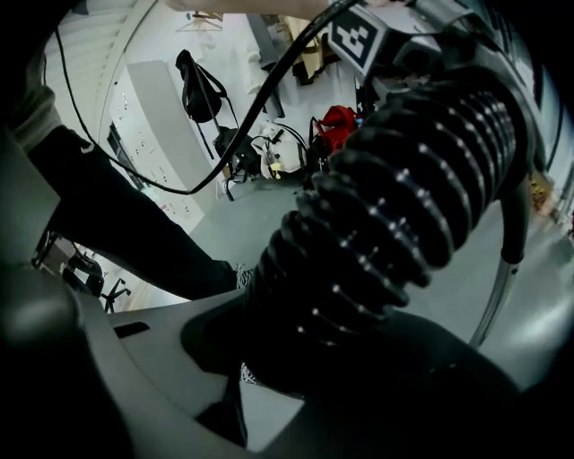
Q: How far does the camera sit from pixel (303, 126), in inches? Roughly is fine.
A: About 36 in.
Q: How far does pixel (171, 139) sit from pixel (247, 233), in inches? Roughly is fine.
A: It comes to 47 in.
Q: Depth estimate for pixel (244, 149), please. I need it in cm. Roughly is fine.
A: It's 84 cm away.
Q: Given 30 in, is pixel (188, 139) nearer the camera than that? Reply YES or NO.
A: NO.
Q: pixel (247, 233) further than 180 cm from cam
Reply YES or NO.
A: NO.
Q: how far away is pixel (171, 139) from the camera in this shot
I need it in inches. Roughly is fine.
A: I'd estimate 37 in.
